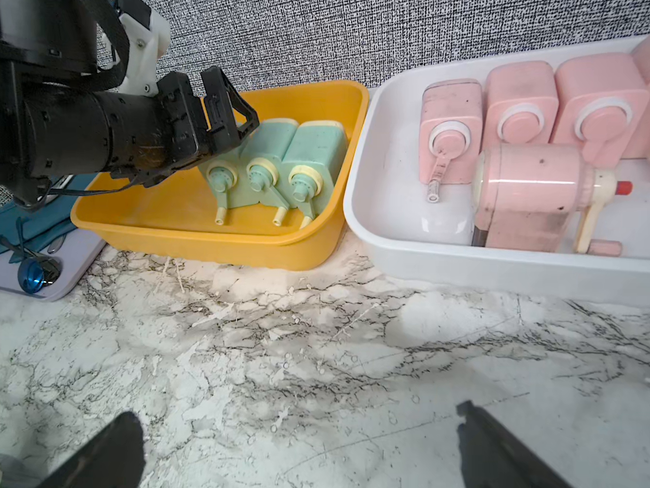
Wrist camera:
### What's the z-distance of the counter at (299, 341) from the camera? No need to be exact. Tell me briefly.
The counter at (299, 341) sits about 302 mm away.

### What's the z-distance of the point at (94, 487) from the camera? No need to be exact. Tell me briefly.
The point at (94, 487) sits about 70 mm away.

### What's the z-distance of the point at (259, 166) from the camera? No need to be exact. Tell me briefly.
The point at (259, 166) sits about 352 mm away.

### What's the z-distance of the point at (376, 156) from the camera? No need to be exact. Tell me briefly.
The point at (376, 156) sits about 365 mm away.

